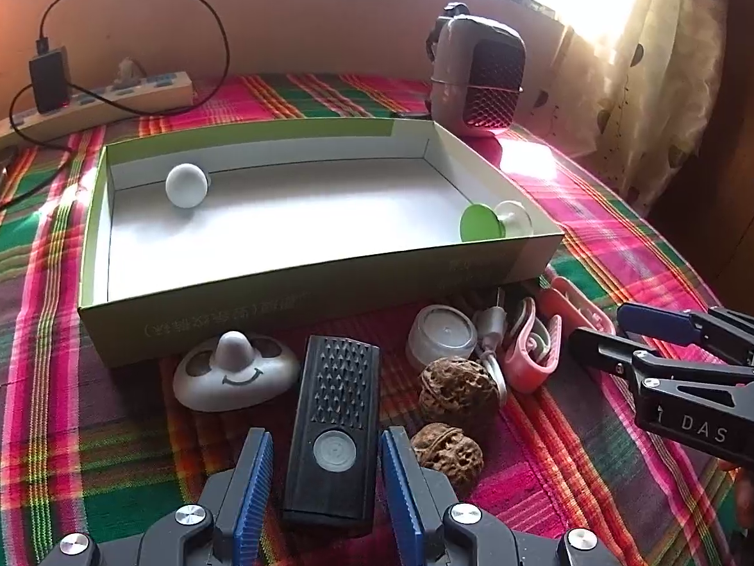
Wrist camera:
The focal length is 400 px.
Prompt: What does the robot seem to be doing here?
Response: Picking up small items, perhaps to put in the box

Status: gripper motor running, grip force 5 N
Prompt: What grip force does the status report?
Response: 5 N

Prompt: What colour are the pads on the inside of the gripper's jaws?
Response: Blue

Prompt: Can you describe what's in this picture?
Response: A gripper is positioned around a black device on a colourful checked tablecloth, with an open shallow box, two walnuts and other small items nearby, and another gripper at the right.

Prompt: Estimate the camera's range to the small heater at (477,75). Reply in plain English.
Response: That's 29.0 centimeters.

